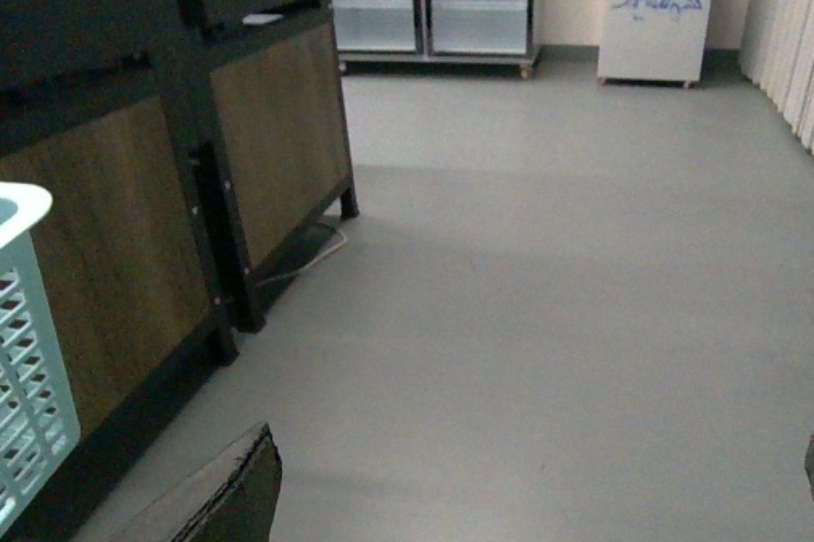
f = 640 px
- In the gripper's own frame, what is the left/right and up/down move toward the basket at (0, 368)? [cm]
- Left 31.1 cm, then down 17.3 cm
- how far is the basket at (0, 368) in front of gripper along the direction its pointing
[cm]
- Around 24.9 cm
